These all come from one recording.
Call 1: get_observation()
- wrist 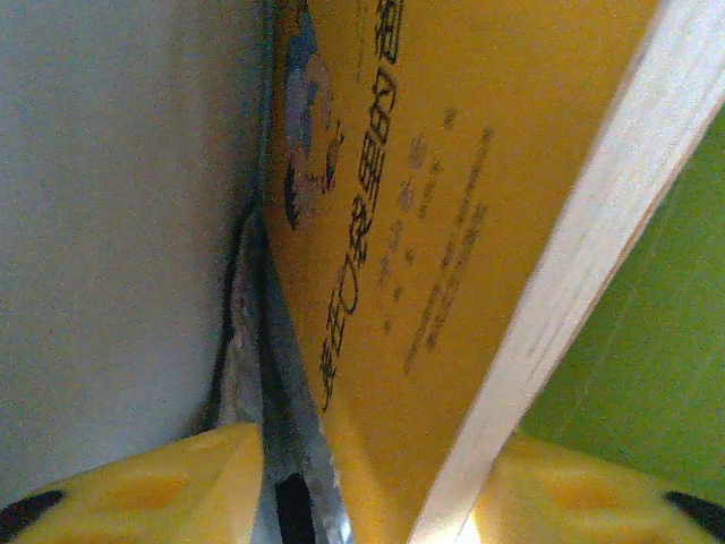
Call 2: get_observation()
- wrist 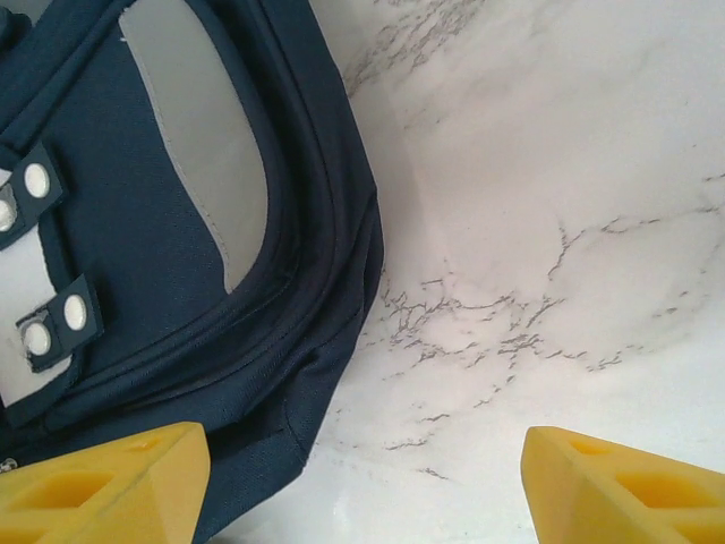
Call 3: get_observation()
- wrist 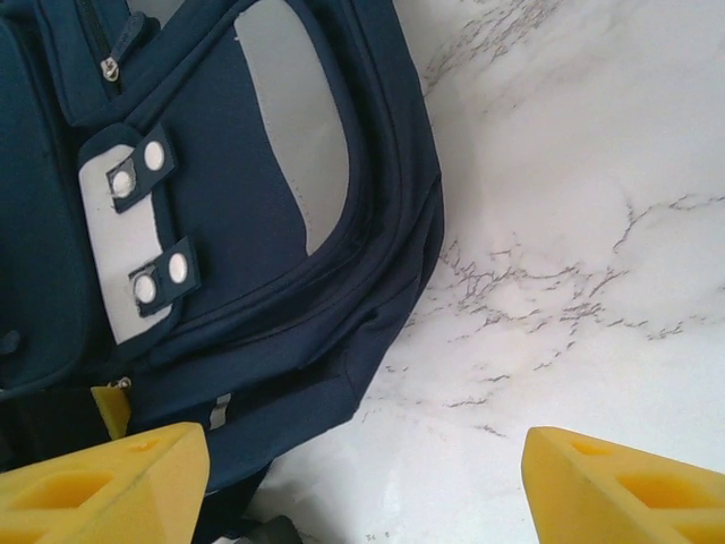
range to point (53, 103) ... 0.257 m
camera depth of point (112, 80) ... 0.246 m
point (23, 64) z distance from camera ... 0.257 m
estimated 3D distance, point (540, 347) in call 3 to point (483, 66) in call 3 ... 0.119 m
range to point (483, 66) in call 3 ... 0.187 m
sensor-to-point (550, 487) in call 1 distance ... 0.068 m
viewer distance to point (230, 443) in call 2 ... 0.158 m
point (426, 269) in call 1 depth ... 0.068 m
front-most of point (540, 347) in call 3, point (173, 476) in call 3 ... Point (173, 476) in call 3
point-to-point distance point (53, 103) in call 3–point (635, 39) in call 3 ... 0.298 m
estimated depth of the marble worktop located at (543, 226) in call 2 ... 0.151 m
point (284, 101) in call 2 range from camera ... 0.144 m
